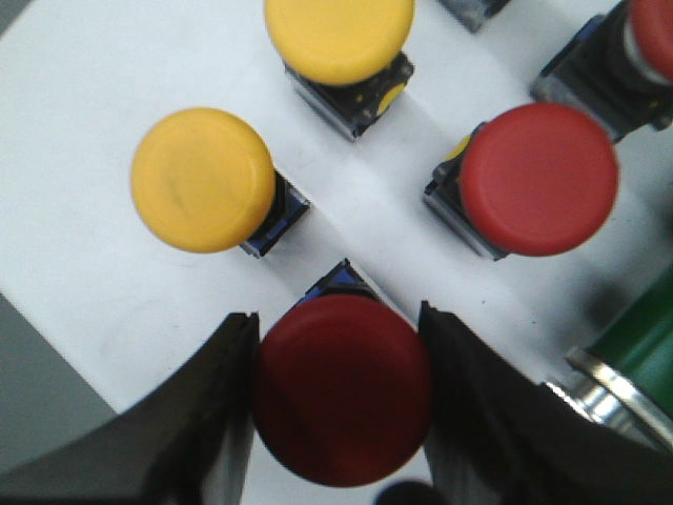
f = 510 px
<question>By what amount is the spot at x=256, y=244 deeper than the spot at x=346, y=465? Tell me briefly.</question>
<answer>Something like 8.3 cm.</answer>
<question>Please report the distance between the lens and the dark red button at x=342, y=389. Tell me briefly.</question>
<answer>Around 10.2 cm.</answer>
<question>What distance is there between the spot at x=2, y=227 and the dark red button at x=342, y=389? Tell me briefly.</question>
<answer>Straight line: 18.1 cm.</answer>
